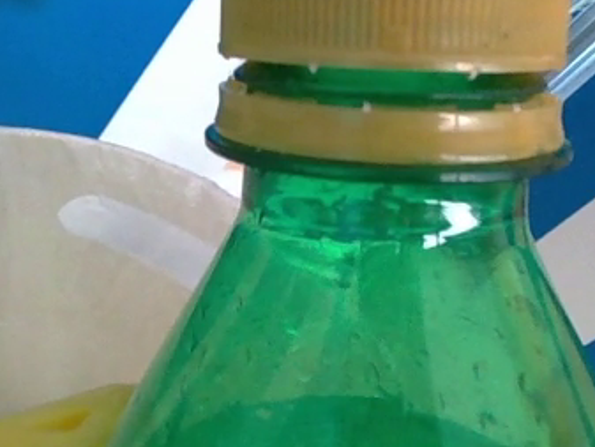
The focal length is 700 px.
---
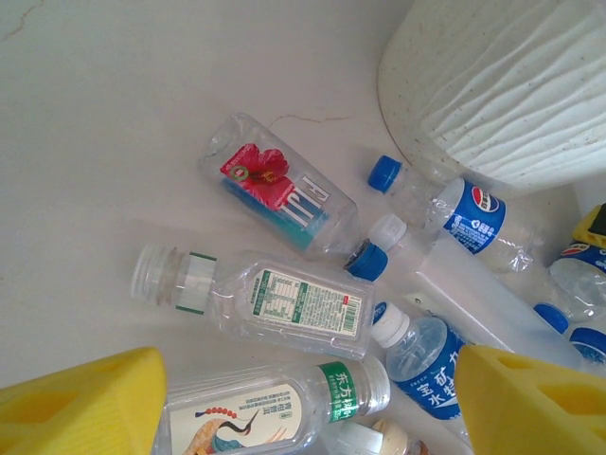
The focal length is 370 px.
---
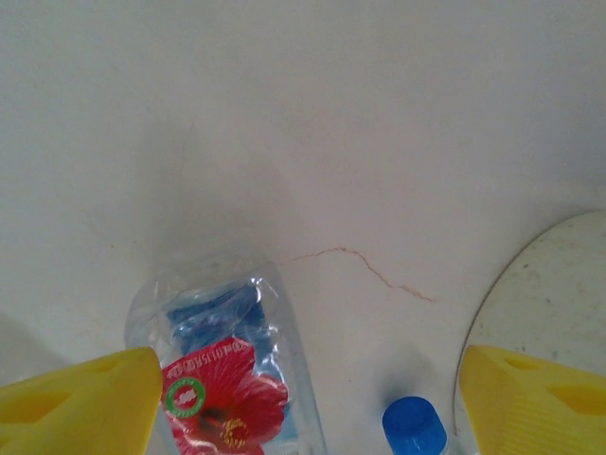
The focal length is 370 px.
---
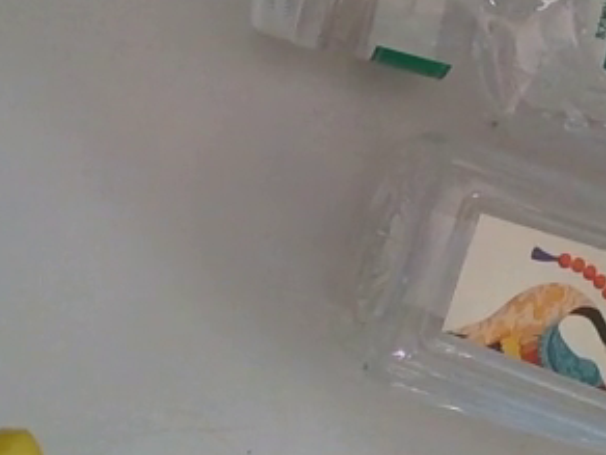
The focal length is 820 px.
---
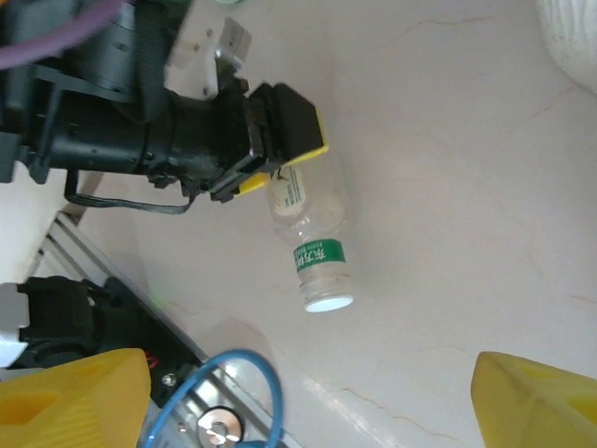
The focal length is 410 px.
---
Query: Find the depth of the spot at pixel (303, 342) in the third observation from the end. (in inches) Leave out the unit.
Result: 7.3
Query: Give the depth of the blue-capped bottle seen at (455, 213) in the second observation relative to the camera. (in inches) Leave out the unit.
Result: 12.1
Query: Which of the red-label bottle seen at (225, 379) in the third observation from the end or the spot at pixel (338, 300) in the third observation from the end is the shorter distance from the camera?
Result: red-label bottle seen at (225, 379) in the third observation from the end
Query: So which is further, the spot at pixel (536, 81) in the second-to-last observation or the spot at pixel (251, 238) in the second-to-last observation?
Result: spot at pixel (251, 238) in the second-to-last observation
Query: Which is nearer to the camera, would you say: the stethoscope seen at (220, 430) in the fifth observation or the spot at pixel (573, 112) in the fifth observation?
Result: spot at pixel (573, 112) in the fifth observation
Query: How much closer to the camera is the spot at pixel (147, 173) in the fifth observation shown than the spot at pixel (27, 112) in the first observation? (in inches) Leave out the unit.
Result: 8.2
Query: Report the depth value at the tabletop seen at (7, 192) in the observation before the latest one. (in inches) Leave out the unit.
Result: 8.5
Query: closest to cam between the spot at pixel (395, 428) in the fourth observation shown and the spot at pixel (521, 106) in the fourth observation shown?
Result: spot at pixel (521, 106) in the fourth observation shown
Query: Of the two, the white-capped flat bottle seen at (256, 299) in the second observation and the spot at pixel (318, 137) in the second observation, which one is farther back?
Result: spot at pixel (318, 137) in the second observation
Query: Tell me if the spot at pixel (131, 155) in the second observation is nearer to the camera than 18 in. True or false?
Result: true
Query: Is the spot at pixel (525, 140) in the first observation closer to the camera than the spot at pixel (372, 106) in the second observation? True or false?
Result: true
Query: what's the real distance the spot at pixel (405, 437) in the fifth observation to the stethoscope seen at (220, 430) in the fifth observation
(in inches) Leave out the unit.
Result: 7.1
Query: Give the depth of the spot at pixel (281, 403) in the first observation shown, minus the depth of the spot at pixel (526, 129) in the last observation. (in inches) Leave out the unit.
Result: -10.3
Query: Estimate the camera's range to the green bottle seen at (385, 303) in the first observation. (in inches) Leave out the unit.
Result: 2.6
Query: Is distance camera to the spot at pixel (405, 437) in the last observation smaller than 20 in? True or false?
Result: true
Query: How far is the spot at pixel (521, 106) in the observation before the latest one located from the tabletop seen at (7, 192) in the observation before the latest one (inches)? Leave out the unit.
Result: 5.2
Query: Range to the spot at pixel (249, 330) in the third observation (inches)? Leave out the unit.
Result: 5.0
